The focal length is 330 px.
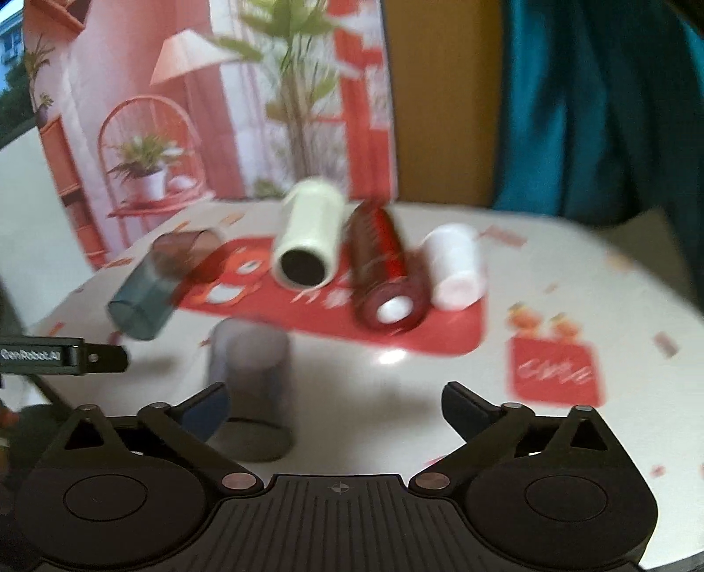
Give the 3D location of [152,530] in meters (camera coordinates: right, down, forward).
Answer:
(-0.031, 0.036, 0.037)

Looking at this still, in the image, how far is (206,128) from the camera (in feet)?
2.334

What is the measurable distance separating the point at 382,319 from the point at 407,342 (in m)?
0.032

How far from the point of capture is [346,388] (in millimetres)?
263

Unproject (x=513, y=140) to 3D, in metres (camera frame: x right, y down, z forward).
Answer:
(0.263, -0.254, 0.400)

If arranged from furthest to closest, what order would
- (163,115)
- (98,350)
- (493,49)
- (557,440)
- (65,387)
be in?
(163,115) → (493,49) → (65,387) → (98,350) → (557,440)

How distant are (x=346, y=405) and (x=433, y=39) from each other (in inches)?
24.23

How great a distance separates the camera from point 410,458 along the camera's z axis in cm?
20.9

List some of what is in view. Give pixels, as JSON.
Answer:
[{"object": "teal curtain", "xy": [594, 101]}, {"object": "smoky grey see-through cup", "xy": [253, 387]}]

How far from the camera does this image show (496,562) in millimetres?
33

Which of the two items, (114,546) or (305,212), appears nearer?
(114,546)

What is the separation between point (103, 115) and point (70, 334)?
773mm

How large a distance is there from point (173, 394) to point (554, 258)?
0.481 m

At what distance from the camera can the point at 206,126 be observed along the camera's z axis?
70.6 cm

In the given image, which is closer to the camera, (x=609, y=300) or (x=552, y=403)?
(x=552, y=403)

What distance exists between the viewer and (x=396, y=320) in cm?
29.5

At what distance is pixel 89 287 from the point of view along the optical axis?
1.484ft

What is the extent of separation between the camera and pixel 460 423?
0.358 ft
